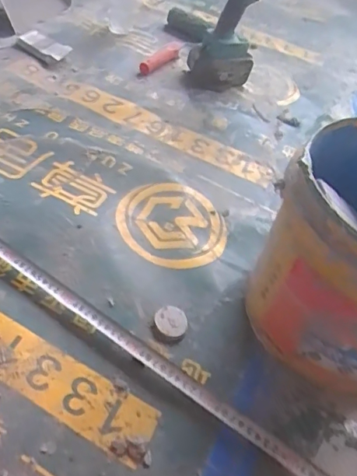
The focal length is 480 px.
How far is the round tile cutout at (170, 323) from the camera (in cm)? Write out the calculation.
Edges: (153, 321), (187, 321)
Actual size: about 4.3 cm
Size in the image = 187 - 153 = 34 px
Depth = focal length * actual size / size in the image = 480 * 4.3 / 34 = 60.7 cm
